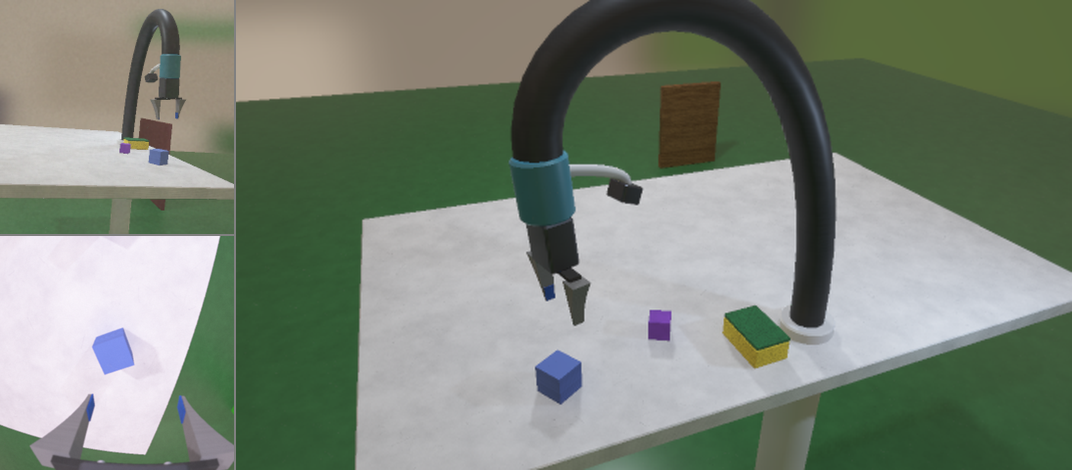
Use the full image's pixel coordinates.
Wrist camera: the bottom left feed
- Which of the two, the surface at (199, 397) or the block located at (113, 351), is further from the camera?
- the surface at (199, 397)
- Give an estimate of the distance between the block located at (113, 351) and the surface at (172, 453). No need to be exact. Don't use digits.
- one hundred fifty-one centimetres
- Camera distance of the surface at (21, 252)? No need to be exact. Don't use digits.
- twenty-three centimetres
- What's the distance between the surface at (204, 414) and the surface at (21, 252)? No need to be exact. Don't use digits.
- one hundred thirty-nine centimetres
- What is the depth value of the surface at (34, 425)? No need to be exact. Don't use digits.
- thirty-six centimetres
- Need depth of the surface at (204, 414) from the camera. No need to be exact. Don't use digits.
- one hundred nineteen centimetres
- Please report the distance between the lens and the surface at (172, 453). No need to be exact. Don't use digits.
- one hundred thirty-seven centimetres
